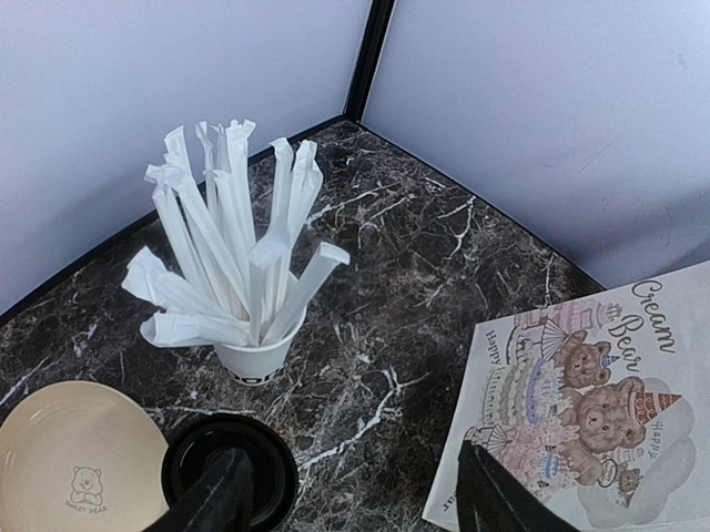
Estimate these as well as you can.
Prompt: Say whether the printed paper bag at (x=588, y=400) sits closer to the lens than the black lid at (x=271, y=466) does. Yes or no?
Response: no

